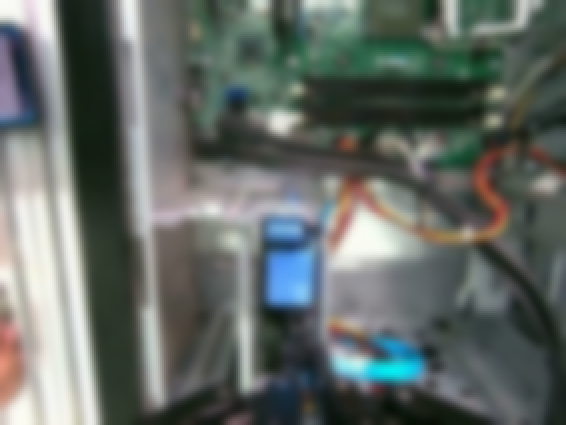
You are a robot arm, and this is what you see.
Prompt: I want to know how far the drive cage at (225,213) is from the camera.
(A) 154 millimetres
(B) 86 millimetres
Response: A

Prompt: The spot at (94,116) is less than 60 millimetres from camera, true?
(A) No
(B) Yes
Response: A

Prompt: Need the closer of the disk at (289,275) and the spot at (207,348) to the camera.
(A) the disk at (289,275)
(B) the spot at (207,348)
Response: A

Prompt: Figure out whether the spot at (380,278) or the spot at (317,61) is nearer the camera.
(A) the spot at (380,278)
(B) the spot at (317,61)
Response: B

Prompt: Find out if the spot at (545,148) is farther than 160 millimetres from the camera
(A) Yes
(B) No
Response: A

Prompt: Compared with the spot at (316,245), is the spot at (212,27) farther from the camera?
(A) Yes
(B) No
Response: A

